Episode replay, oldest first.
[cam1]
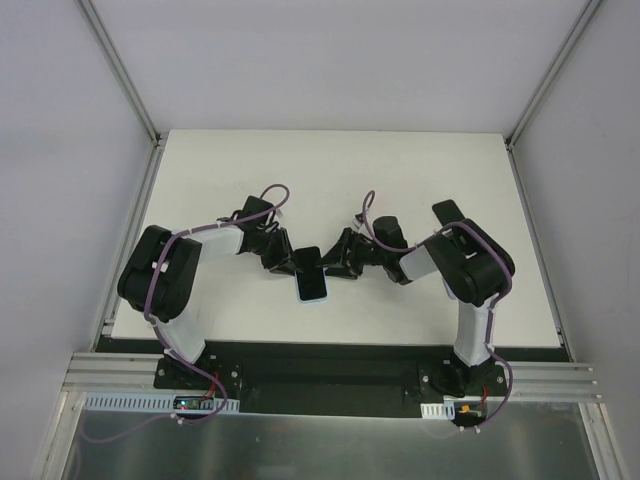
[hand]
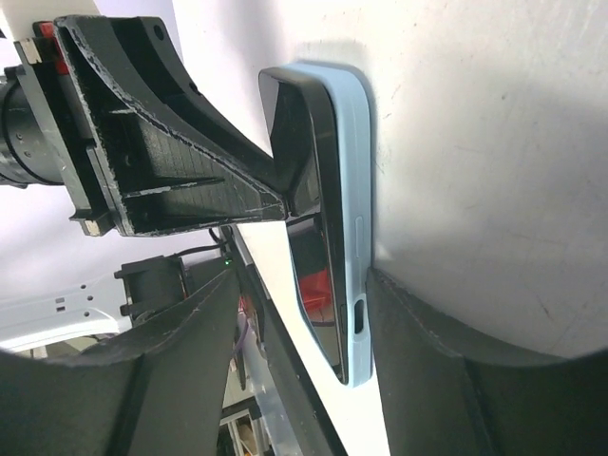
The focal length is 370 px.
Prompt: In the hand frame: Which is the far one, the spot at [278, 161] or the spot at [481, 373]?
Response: the spot at [278, 161]

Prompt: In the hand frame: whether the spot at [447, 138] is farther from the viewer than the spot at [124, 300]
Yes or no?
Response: no

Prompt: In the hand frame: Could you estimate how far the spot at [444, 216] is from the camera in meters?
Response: 0.105 m

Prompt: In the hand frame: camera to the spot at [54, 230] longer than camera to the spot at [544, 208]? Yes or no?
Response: yes

